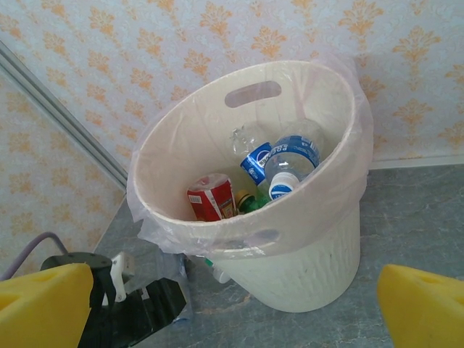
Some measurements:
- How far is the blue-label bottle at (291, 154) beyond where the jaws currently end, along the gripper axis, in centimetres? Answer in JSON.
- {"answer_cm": 23.0}
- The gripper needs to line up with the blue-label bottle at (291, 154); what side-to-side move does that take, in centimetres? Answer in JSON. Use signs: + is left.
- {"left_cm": -6.4}
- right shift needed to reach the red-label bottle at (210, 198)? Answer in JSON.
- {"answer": false}
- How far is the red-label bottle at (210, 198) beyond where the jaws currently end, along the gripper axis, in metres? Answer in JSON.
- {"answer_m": 0.265}
